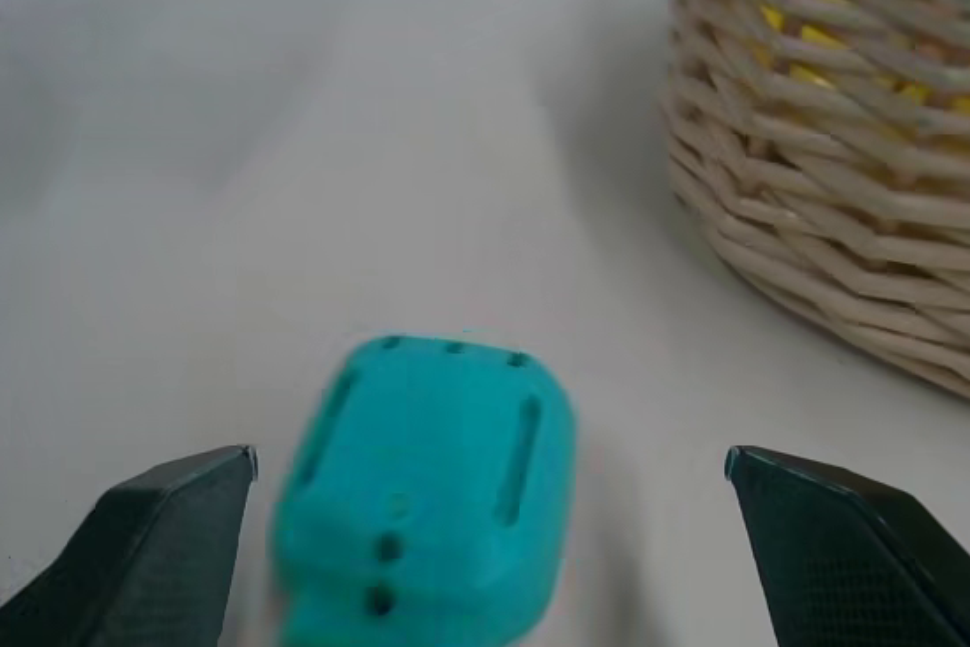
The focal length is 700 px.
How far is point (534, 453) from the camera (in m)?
0.120
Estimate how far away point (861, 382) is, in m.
0.158
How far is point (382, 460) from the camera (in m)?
0.116
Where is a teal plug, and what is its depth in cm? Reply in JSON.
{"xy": [428, 508], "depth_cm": 11.0}
